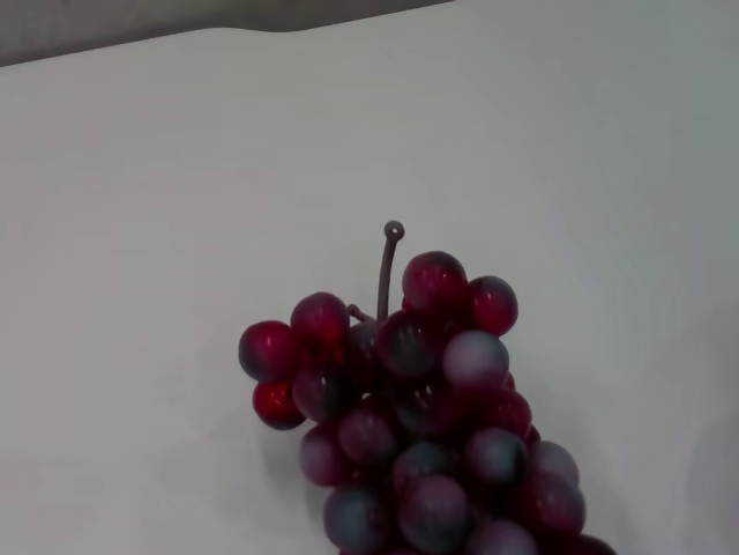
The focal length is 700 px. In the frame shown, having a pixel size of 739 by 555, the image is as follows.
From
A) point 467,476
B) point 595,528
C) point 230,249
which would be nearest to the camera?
point 467,476

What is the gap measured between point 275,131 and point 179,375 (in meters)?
0.15

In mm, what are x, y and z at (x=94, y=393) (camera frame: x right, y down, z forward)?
(-103, 43, 272)

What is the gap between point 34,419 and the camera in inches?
10.48

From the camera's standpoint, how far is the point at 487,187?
334 millimetres

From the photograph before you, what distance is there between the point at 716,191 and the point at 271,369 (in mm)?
227

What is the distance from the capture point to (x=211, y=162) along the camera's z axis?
0.36 meters

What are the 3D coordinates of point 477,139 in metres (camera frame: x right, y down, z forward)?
(0.059, -0.072, 0.358)

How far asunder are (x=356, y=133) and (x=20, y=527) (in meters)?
0.23

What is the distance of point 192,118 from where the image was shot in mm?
386

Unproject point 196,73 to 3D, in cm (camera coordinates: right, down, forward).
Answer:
(-9.6, -12.1, 41.3)

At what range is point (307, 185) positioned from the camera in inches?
13.53

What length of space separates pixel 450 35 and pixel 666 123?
5.43 inches

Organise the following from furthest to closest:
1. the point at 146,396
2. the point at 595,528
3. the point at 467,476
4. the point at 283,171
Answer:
the point at 283,171 → the point at 146,396 → the point at 595,528 → the point at 467,476

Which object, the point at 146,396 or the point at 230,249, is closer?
the point at 146,396

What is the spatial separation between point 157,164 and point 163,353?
12.1 cm

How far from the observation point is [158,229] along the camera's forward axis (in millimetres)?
330

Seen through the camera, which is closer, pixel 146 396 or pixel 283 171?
pixel 146 396

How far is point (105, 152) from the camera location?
0.37 metres

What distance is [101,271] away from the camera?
1.033 ft

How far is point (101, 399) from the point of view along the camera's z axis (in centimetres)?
27.0

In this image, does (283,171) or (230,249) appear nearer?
(230,249)

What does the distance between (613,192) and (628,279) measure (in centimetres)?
5.3
